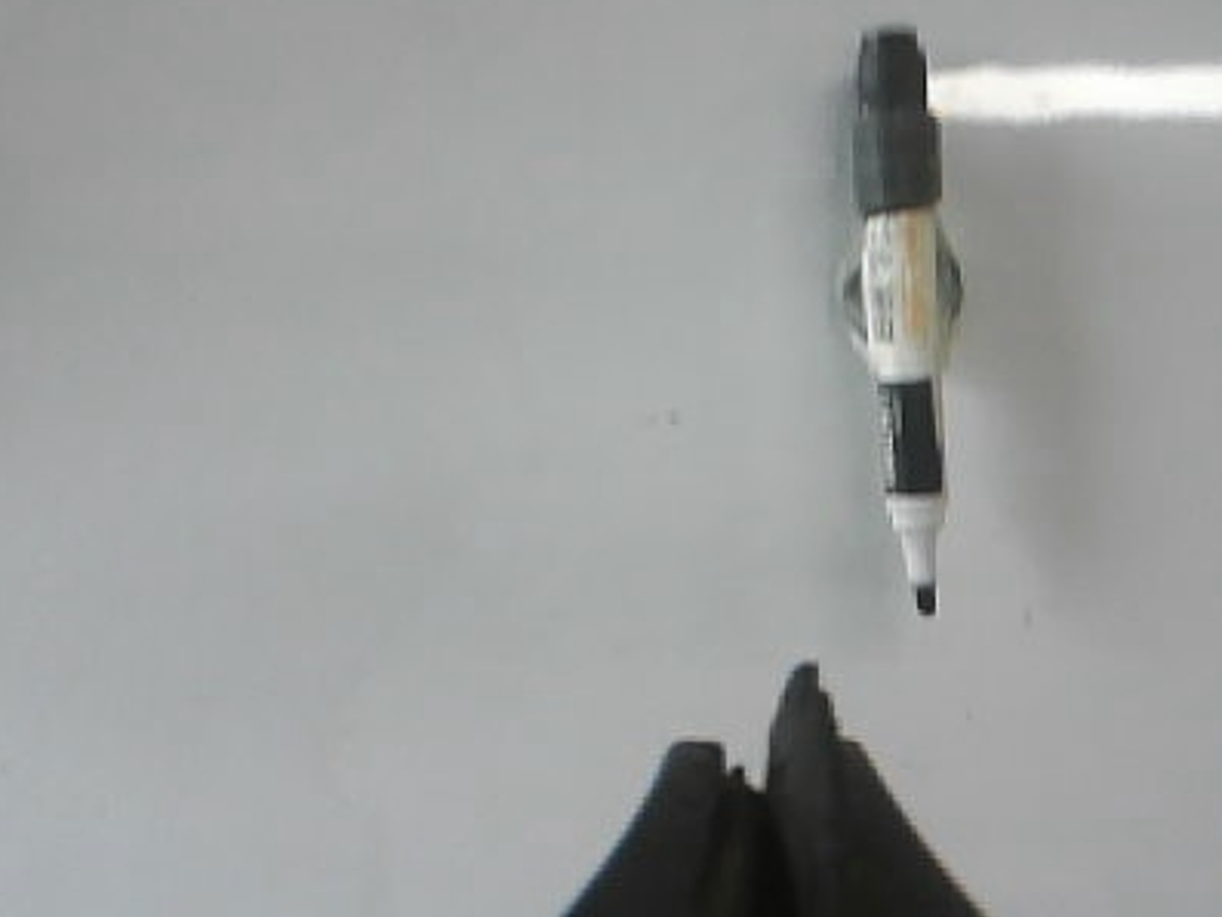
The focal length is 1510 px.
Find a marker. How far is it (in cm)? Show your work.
Pixel: (909, 278)
Edges: (903, 29), (903, 555)
Apparent span = 555 - 29 = 526 px
Actual span: about 11.9 cm
Depth = focal length * actual span / apparent span = 1510 * 11.9 / 526 = 34.2 cm
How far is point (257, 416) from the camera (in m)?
0.38
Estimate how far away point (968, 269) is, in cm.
36.5
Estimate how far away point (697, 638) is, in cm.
38.4
